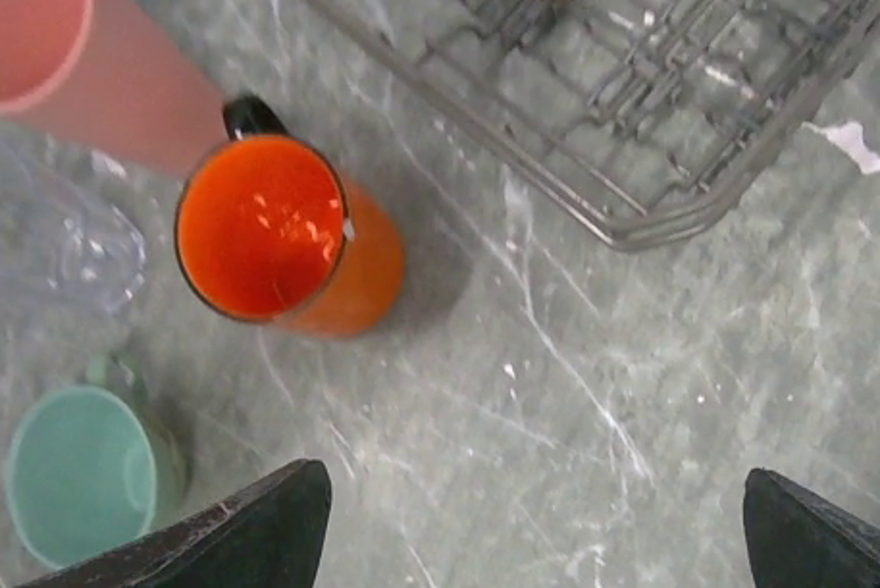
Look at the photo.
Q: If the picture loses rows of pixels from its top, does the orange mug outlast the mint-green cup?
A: No.
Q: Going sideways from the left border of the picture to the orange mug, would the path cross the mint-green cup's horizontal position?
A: Yes.
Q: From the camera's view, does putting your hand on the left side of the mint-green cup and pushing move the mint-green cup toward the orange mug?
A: Yes.
